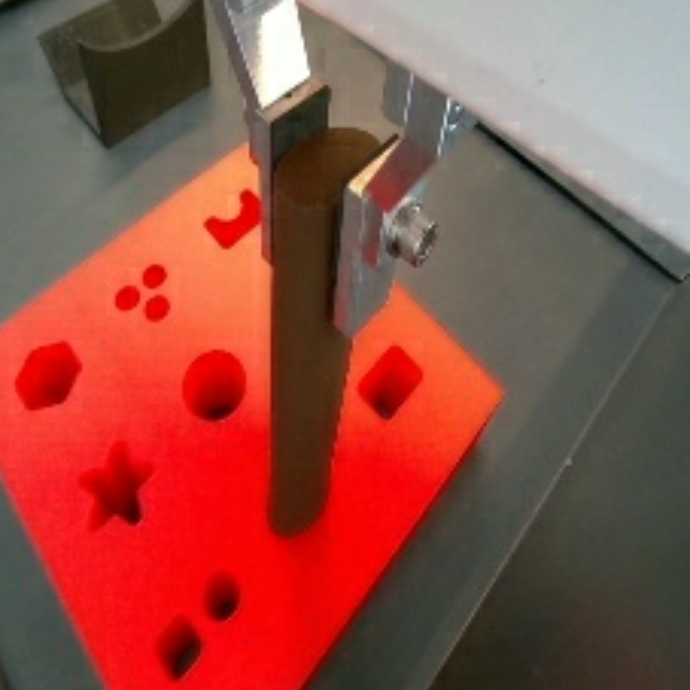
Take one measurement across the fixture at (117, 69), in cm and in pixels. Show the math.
Physical span ~ 14.6 cm
Opposite edges: (64, 96), (205, 25)
Apparent span = sqrt((205 - 64)**2 + (96 - 25)**2) = 158 px
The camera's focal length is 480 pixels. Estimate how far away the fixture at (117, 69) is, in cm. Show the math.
Distance = focal length * physical span / apparent span = 480 * 14.6 / 158 = 44.4 cm
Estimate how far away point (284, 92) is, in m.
0.12
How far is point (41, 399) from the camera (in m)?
0.29
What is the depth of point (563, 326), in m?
0.36
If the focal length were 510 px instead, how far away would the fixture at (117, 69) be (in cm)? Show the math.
Distance = focal length * physical span / apparent span = 510 * 14.6 / 158 = 47.1 cm
